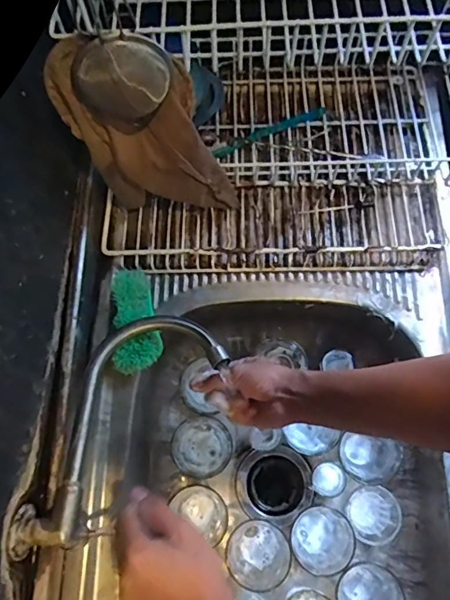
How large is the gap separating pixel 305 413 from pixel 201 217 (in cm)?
30.1

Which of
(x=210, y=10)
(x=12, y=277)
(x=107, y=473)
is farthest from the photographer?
(x=107, y=473)

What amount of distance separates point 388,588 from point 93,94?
0.661 meters

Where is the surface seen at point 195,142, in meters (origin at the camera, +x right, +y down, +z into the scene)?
(-0.032, -0.172, 0.505)

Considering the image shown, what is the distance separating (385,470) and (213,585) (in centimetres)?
31.9

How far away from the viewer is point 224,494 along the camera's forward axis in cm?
66.0

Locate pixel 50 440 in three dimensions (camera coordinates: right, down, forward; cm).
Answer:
(-18.5, 14.9, 48.9)

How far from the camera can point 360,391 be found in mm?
419

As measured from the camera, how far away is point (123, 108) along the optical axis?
0.442 metres

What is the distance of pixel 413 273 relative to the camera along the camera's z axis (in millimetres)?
608

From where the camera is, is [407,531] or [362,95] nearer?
[407,531]

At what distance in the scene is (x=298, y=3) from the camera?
0.484m

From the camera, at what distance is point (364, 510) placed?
62.4cm

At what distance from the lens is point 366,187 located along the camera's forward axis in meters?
0.637

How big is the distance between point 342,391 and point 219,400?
15.2cm

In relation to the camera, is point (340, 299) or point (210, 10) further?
point (340, 299)

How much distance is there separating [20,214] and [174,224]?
0.772 feet

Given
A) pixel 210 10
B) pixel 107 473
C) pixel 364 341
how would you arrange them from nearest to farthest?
pixel 210 10 < pixel 107 473 < pixel 364 341

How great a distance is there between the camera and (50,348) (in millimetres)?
507

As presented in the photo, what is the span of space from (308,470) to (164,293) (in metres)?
0.325

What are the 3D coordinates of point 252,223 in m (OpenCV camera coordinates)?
(0.038, -0.105, 0.632)

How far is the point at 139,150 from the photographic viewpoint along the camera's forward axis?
49.4 cm

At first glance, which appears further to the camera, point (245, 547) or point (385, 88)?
point (385, 88)
